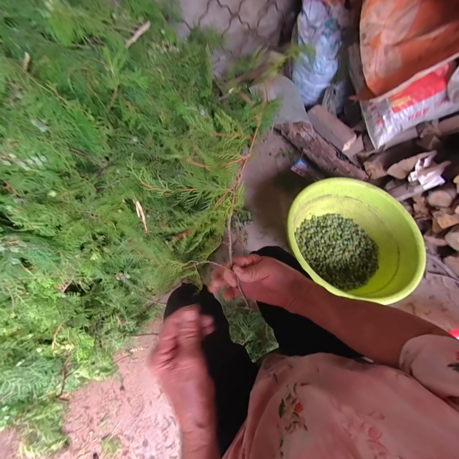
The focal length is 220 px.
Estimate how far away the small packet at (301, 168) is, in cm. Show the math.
Opposite edges: (294, 162), (308, 173)
Actual size ≈ 8.7 cm
Size in pixels = √((308 - 294)² + (173 - 162)²) = 18 px
Depth = focal length · actual size / size in pixels = 220 · 8.7 / 18 = 106.3 cm
